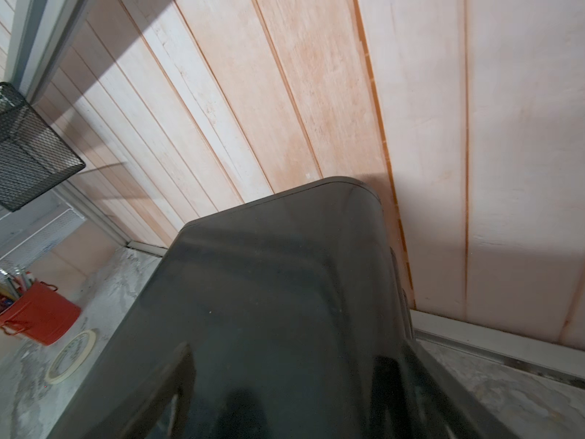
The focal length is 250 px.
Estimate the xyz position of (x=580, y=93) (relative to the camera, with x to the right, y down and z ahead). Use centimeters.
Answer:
(14.0, -5.7, 11.4)

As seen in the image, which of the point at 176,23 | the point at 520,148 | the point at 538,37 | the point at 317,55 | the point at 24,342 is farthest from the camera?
the point at 24,342

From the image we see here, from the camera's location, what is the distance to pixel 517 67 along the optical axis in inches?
4.74

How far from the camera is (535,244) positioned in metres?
0.17

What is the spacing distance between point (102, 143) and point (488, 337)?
68.0cm

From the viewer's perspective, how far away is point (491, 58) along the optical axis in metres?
0.12

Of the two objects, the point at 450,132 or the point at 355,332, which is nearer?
the point at 355,332

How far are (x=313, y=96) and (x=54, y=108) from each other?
0.61 metres

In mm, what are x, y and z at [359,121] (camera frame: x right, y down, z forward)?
(52, -71, 188)

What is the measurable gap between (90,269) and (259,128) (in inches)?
32.36

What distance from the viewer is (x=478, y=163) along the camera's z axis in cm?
15.9

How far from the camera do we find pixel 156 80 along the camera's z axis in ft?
0.97

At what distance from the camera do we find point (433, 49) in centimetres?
13.5

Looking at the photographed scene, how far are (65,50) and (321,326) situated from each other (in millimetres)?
395

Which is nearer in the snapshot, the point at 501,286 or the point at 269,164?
the point at 501,286

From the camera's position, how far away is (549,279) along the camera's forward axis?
0.593 ft

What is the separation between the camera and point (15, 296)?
53.6 cm
